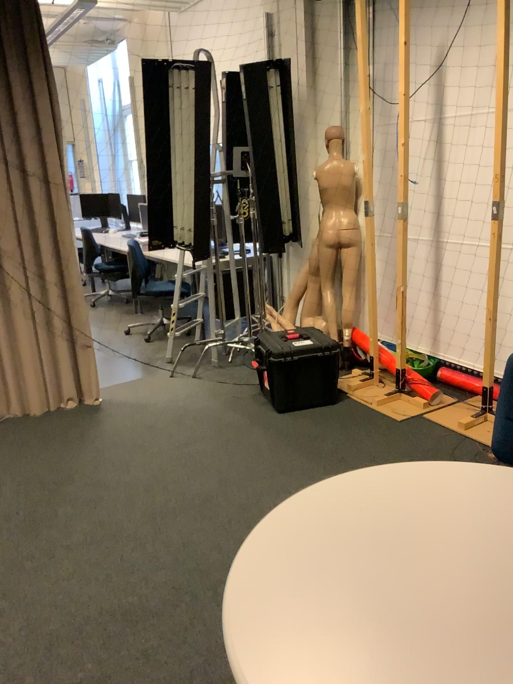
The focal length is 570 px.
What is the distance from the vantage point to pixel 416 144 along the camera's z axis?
3.64 m

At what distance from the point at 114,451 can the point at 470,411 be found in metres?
2.13

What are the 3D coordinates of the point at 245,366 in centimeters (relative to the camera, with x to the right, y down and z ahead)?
(-8, 25, 459)

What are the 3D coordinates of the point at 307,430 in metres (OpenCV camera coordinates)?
(0.31, 0.57, 3.42)

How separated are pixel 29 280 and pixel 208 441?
154 centimetres

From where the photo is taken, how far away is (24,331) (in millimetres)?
3680

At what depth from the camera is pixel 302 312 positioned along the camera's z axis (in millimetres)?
4539

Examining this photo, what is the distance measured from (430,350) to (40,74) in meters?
3.07

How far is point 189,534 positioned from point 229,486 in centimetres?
42

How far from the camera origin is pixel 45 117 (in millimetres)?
3463

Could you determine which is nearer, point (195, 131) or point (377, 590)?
point (377, 590)

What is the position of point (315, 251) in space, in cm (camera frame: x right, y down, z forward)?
(46, -64, 435)

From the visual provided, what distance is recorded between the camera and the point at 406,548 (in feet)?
3.93

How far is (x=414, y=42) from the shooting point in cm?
355

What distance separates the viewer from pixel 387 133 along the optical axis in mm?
3445

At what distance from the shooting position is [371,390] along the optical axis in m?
3.86

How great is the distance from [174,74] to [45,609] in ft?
10.7

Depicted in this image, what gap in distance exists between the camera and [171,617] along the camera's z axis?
202cm

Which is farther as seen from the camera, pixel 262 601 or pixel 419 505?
pixel 419 505

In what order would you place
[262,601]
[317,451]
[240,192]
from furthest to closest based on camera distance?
1. [240,192]
2. [317,451]
3. [262,601]

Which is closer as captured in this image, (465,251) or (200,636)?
(200,636)

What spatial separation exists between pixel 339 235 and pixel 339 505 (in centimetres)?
304

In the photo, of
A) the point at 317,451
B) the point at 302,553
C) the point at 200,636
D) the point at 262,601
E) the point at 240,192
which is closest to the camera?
the point at 262,601
